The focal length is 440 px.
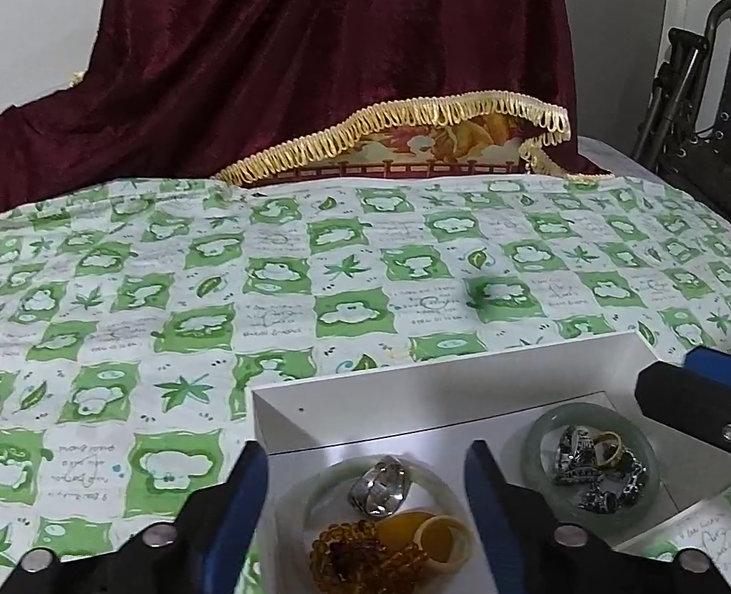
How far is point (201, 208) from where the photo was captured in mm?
371

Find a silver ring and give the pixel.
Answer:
(380, 484)

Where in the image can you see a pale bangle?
[306, 492]

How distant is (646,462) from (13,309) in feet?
1.373

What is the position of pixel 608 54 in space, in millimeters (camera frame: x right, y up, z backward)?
(465, 483, -665)

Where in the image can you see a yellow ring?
[448, 544]

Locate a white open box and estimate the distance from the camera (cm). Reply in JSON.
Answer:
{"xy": [437, 372], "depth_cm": 17.2}

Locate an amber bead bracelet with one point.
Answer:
(366, 563)

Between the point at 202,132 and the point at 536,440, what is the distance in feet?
1.184

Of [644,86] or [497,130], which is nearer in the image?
[497,130]

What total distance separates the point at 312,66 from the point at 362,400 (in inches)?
12.48

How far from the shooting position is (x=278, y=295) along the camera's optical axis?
0.273 metres

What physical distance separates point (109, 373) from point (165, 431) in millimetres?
58

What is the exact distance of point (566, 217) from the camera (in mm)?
377

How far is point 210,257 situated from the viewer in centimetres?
31.2

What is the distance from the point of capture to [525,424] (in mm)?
196

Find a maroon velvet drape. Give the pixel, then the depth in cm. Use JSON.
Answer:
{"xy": [336, 31], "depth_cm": 34.1}

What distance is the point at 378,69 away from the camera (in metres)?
0.367

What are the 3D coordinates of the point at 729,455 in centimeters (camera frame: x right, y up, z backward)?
(15.2, -6.1, -12.8)

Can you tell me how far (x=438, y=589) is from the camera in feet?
0.438

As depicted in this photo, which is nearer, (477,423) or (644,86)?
(477,423)

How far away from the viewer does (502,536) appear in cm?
7.7

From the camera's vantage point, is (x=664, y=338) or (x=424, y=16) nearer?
(x=664, y=338)
